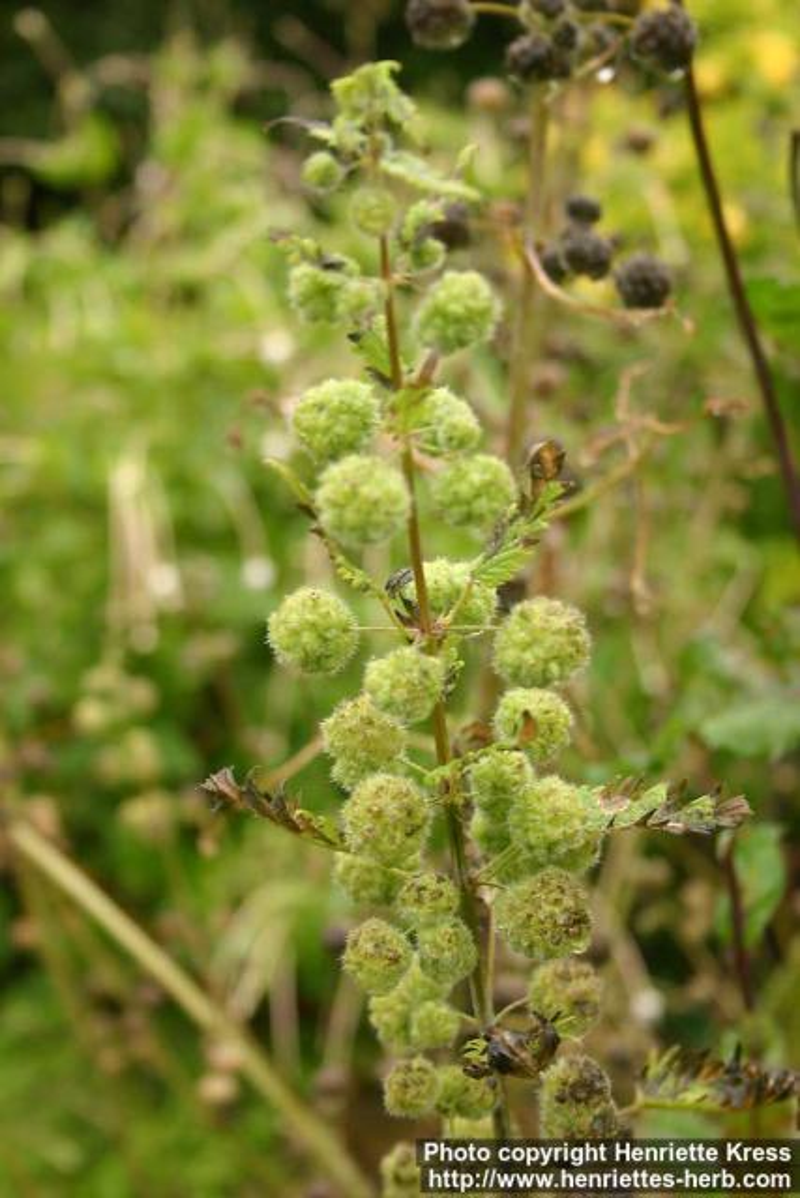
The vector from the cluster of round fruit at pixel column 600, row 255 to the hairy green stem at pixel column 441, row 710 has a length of 4 inches.
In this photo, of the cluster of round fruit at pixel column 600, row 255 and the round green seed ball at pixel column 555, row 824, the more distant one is the cluster of round fruit.
